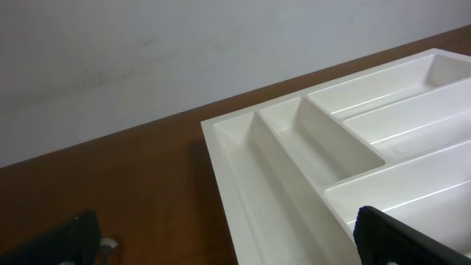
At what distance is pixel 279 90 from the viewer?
0.602 meters

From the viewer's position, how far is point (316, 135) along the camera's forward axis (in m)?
0.413

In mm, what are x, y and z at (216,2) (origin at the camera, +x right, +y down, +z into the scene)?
(-38, -258, 530)

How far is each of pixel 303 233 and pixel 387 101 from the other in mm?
301

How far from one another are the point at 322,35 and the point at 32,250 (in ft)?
2.129

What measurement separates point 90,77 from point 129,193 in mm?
275

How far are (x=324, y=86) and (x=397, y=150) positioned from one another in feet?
0.485

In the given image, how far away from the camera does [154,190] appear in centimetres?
40.0

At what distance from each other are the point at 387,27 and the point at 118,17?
59.9 centimetres

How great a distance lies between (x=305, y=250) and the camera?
270mm

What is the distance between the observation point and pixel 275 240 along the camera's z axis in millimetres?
287

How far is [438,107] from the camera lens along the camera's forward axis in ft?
1.247

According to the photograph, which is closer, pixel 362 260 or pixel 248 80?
pixel 362 260

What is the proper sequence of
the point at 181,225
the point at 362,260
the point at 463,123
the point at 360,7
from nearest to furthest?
the point at 362,260, the point at 181,225, the point at 463,123, the point at 360,7

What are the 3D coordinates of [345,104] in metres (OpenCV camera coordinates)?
(0.186, -0.047, 0.461)

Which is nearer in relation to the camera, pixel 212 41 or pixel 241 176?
pixel 241 176

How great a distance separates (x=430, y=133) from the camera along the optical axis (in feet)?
1.224

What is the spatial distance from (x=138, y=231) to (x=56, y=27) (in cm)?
40.9

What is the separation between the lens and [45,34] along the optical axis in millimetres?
487

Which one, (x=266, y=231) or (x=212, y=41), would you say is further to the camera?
(x=212, y=41)

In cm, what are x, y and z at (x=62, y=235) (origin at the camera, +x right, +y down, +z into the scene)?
(-4.8, 2.9, 7.5)

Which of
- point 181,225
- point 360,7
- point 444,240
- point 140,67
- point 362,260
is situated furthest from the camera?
point 360,7

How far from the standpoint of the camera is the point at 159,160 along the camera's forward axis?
466mm
